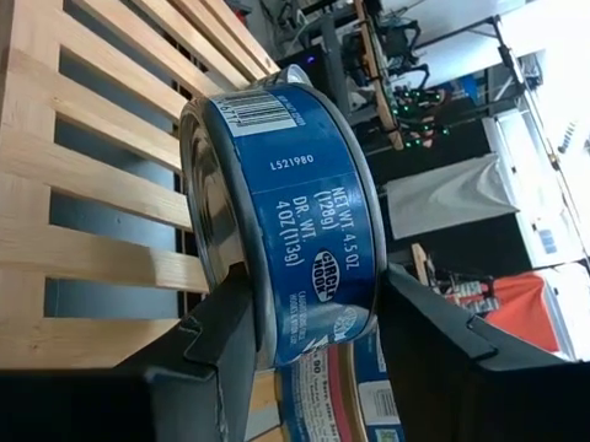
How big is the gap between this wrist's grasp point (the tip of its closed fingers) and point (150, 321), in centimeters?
6.9

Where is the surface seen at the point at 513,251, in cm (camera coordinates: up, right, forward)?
(-30.4, 220.6, 408.3)

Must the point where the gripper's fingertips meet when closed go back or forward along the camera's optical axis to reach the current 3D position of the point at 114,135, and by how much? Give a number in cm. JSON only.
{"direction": "forward", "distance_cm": 3.7}

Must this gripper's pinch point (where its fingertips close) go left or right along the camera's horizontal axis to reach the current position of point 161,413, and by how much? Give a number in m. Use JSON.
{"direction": "left", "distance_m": 0.022}

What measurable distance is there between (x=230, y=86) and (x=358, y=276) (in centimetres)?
19.5

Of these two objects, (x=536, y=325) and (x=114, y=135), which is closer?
(x=114, y=135)

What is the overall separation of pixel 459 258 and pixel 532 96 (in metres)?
1.92

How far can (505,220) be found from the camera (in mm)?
4214

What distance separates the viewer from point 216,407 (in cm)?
6.1

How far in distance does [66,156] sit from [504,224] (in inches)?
183.70

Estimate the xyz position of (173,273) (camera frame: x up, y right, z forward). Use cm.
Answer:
(-2.1, -4.8, 15.7)

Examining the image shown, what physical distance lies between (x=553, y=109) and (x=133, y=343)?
5092 millimetres

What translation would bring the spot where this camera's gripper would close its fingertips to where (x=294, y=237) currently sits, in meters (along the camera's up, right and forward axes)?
(0.014, -0.008, -0.021)

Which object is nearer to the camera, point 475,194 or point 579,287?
point 579,287

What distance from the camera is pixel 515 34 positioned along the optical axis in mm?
3875

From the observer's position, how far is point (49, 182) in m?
0.12

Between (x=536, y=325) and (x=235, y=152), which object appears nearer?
(x=235, y=152)

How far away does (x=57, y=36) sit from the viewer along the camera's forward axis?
13.5cm

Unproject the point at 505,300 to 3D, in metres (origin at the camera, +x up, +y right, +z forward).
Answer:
(-0.763, 2.028, 3.886)

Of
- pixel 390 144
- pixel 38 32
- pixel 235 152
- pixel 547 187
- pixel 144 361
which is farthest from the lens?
pixel 547 187

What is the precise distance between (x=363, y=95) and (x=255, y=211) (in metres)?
3.42

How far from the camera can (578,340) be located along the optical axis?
12.360ft

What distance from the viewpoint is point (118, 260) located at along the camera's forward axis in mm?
134

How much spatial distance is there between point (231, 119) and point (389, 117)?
3.13 metres

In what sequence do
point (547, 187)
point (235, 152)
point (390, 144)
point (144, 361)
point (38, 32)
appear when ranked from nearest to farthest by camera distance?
point (144, 361), point (235, 152), point (38, 32), point (390, 144), point (547, 187)

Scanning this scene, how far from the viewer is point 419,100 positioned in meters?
3.35

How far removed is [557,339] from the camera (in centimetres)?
378.7
